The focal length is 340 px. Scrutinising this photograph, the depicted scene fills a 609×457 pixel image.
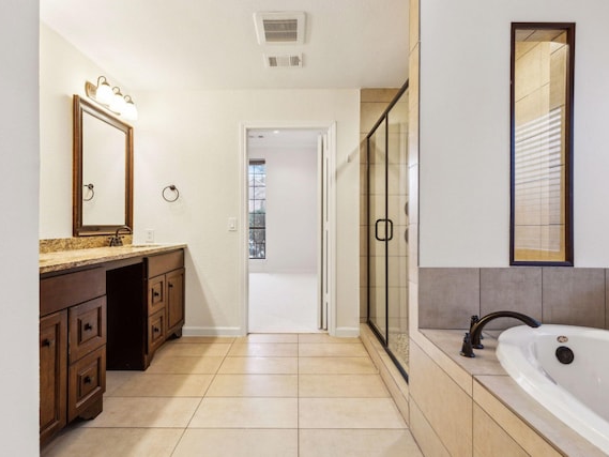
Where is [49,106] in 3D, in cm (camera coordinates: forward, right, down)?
(210, -162, -77)

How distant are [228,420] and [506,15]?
7.83ft

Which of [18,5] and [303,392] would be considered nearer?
[18,5]

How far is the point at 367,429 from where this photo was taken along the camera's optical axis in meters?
1.69

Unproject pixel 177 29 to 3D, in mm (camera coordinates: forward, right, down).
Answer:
(2154, -822, -1282)

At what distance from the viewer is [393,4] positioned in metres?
1.97

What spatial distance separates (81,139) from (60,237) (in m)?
0.71

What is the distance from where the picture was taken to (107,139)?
270 centimetres

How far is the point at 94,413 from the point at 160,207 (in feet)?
5.86

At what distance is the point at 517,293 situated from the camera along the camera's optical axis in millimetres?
1581

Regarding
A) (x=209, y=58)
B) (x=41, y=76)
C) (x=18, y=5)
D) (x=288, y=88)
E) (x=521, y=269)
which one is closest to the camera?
(x=18, y=5)

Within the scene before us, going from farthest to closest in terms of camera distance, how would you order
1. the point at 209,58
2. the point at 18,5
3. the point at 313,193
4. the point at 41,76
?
the point at 313,193 → the point at 209,58 → the point at 41,76 → the point at 18,5

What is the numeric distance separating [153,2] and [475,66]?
1.77m

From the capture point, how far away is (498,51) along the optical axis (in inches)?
62.0

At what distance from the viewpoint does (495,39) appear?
1.57 m

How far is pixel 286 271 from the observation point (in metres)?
7.31

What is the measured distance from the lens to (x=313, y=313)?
3.95 metres

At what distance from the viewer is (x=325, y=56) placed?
251 centimetres

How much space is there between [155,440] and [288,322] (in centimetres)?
201

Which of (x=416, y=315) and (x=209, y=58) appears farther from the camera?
(x=209, y=58)

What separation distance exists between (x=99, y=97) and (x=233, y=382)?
2.29 metres

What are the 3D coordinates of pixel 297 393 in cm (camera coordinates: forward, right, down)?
(205, -5, 100)

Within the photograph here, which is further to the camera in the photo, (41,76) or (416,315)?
(41,76)
